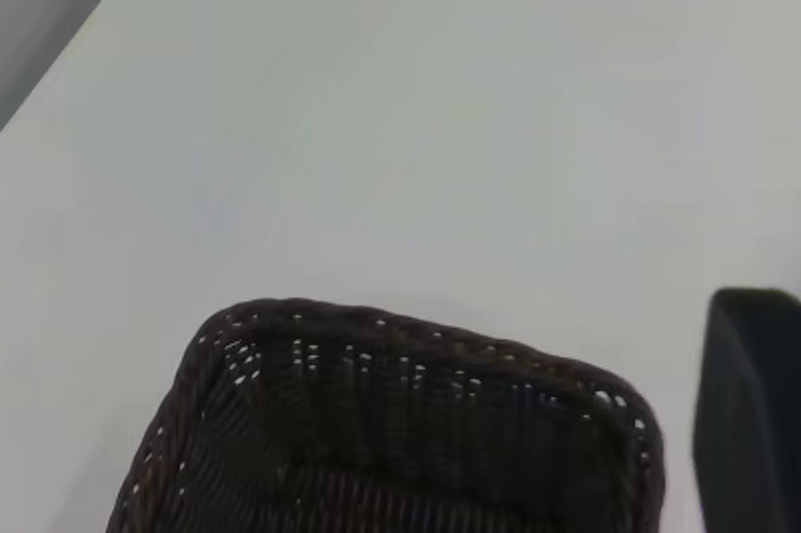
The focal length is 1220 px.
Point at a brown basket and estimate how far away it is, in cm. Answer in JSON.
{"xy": [322, 434], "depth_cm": 56.4}
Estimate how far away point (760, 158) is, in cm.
67.0
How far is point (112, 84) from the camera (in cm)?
77.1
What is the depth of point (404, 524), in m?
0.554
